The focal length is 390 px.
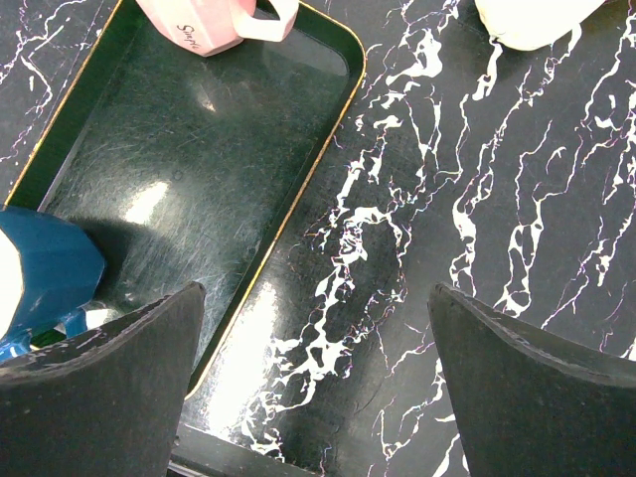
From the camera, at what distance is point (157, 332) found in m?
0.10

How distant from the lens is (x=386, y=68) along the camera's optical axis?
31.6 cm

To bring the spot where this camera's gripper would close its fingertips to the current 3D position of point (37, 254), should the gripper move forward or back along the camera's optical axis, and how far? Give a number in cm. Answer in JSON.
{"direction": "forward", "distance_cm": 4.8}

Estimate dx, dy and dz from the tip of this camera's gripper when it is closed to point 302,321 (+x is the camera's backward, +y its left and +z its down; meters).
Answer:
(-0.161, 0.014, 0.043)

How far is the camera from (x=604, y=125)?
0.33 m

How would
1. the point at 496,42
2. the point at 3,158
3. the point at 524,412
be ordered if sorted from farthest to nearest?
the point at 496,42 > the point at 3,158 > the point at 524,412

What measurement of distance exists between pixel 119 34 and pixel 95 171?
4.10 inches

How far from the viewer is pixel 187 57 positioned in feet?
0.99

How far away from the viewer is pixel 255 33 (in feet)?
0.84

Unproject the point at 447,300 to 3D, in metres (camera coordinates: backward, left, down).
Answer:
(-0.127, -0.041, 0.019)

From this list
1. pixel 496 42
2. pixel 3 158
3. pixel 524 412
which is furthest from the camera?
pixel 496 42

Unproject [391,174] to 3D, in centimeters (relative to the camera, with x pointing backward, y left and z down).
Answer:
(-31.6, -5.6, -5.5)

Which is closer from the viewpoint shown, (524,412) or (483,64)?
(524,412)

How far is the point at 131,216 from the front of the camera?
11.74 inches

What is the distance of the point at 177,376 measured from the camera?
0.391 ft

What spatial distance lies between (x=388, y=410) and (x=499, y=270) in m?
0.15

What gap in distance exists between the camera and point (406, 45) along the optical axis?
0.32 metres

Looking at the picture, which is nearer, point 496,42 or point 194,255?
point 194,255

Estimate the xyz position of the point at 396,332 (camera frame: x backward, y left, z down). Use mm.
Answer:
(-315, -60, 73)

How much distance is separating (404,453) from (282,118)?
0.943 feet

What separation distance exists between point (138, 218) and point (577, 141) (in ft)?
1.20

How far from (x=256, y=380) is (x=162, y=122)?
8.44 inches

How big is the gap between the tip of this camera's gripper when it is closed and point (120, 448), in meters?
0.08

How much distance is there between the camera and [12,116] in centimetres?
29.5

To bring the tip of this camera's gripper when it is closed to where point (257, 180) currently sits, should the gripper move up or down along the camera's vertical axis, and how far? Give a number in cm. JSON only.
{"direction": "up", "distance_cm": 6.8}

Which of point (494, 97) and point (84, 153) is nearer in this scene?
point (84, 153)

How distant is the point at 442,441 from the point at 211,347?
0.666ft
